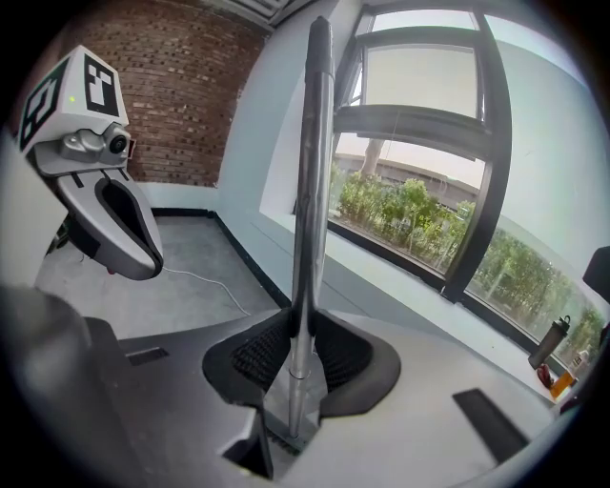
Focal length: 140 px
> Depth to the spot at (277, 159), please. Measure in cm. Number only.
68.7
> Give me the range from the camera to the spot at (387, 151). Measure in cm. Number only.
62.8
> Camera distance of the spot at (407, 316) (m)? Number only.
0.308
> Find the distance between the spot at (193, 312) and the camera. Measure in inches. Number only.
18.9
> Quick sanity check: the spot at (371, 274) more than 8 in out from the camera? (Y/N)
Y
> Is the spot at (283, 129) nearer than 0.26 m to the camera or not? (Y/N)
N
